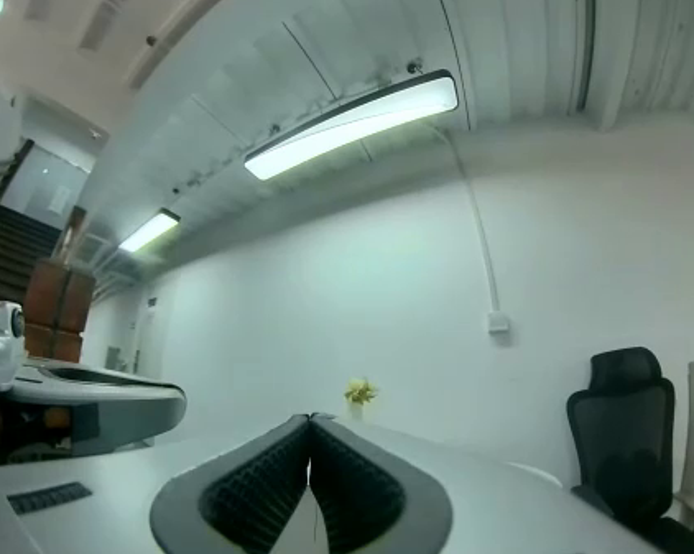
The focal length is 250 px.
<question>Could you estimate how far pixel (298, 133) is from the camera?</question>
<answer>1.21 m</answer>
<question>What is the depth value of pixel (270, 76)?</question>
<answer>1.17 m</answer>
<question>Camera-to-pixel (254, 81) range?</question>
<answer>1.19 m</answer>
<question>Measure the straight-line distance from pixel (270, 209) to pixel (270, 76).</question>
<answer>1.20 m</answer>
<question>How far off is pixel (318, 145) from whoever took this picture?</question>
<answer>1.28 m</answer>
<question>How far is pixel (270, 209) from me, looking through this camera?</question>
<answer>2.21 m</answer>
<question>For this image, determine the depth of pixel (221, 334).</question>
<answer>1.92 m</answer>
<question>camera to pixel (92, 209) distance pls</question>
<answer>1.82 m</answer>
